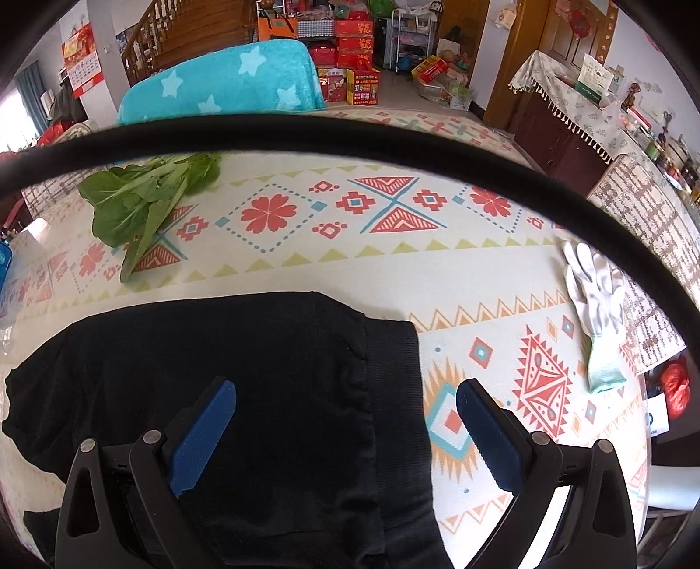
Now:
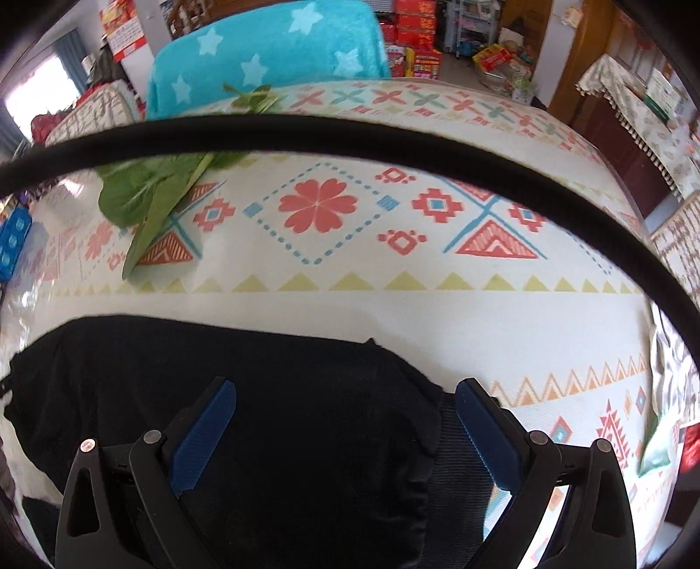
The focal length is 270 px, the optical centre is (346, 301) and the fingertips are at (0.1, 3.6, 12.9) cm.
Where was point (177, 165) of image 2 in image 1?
[161, 192]
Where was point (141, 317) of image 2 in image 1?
[141, 305]
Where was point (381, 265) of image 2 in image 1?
[316, 246]
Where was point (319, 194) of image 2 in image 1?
[269, 206]
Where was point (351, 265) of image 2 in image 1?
[295, 249]
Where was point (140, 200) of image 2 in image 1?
[128, 223]
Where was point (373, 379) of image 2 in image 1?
[314, 312]
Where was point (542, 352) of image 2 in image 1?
[448, 290]
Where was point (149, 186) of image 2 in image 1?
[137, 210]
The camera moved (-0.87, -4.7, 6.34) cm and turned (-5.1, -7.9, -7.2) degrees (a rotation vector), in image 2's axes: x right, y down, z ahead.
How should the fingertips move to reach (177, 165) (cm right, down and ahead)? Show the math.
Match in image 1: (161, 192)
Lens distortion: too large to triangulate
Estimated depth ≈ 18.9 cm
Right of the camera ≈ -15.5 cm
Down from the camera ≈ -12.6 cm
Offset = (right, down, depth) − fingertips = (-15.5, -12.6, 18.9) − (0.1, 3.6, 12.9) = (-15.6, -16.2, 6.0) cm
Would the fingertips close on that exact spot? no
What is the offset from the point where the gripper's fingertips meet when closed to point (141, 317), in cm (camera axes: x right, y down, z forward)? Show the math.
Match in image 1: (141, 305)
Lens distortion: too large to triangulate
Estimated depth ≈ 14.5 cm
Right of the camera ≈ -13.9 cm
Down from the camera ≈ 1.1 cm
Offset = (right, down, depth) − fingertips = (-13.9, 1.1, 14.5) − (0.1, 3.6, 12.9) = (-14.0, -2.5, 1.6) cm
Would the fingertips close on that exact spot? no
